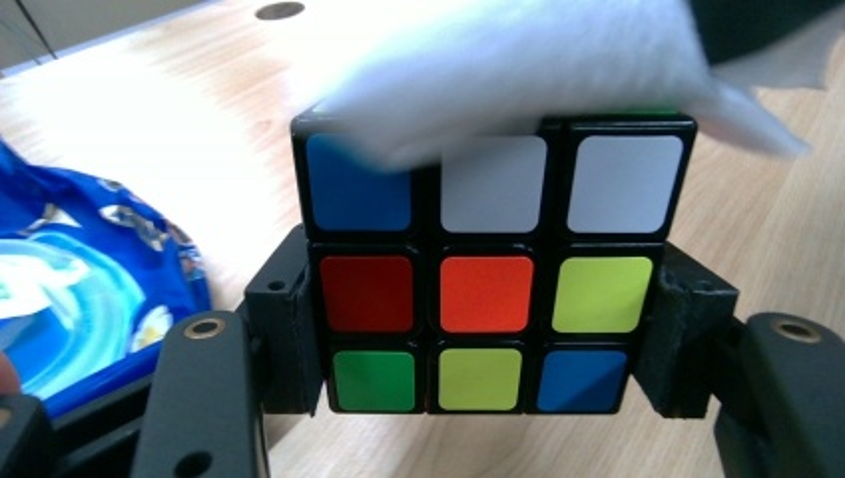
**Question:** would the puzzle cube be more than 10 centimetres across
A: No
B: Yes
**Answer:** A: No

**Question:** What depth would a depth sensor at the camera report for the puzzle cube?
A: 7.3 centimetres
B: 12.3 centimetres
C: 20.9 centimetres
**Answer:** A: 7.3 centimetres

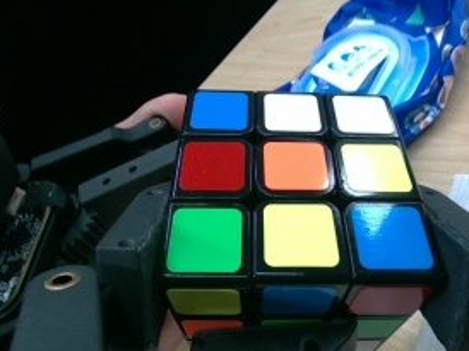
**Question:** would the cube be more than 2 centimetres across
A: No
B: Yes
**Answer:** B: Yes

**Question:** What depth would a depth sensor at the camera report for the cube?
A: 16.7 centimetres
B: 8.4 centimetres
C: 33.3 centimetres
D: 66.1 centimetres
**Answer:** B: 8.4 centimetres

